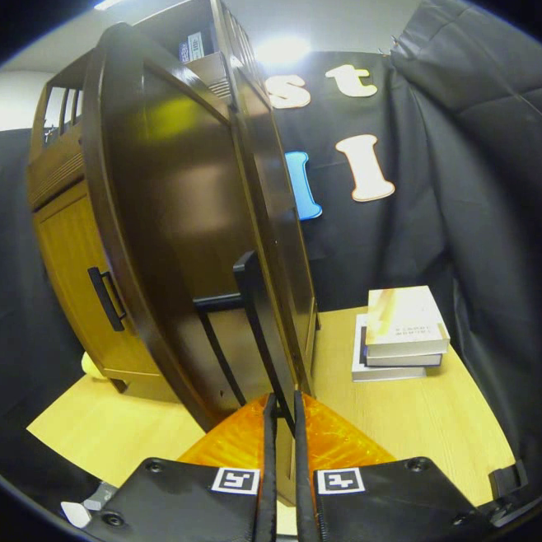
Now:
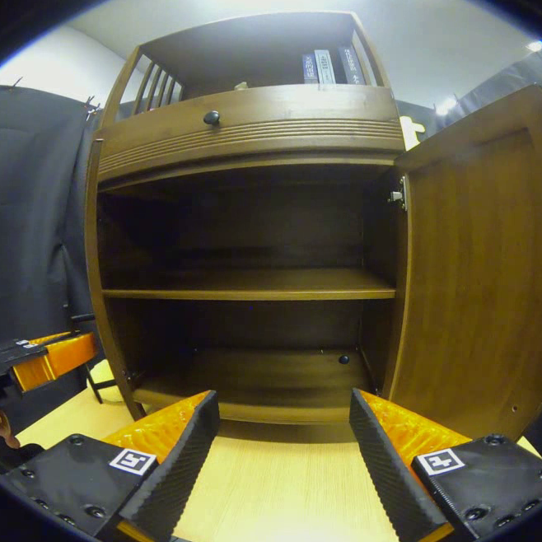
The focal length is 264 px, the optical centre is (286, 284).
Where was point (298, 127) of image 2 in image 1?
hidden
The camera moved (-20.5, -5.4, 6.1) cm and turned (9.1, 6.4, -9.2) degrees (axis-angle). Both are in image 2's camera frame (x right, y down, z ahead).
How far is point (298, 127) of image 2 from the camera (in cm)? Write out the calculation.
Same point in image 1: hidden, so can't triangulate
Estimated depth ≈ 25.3 cm
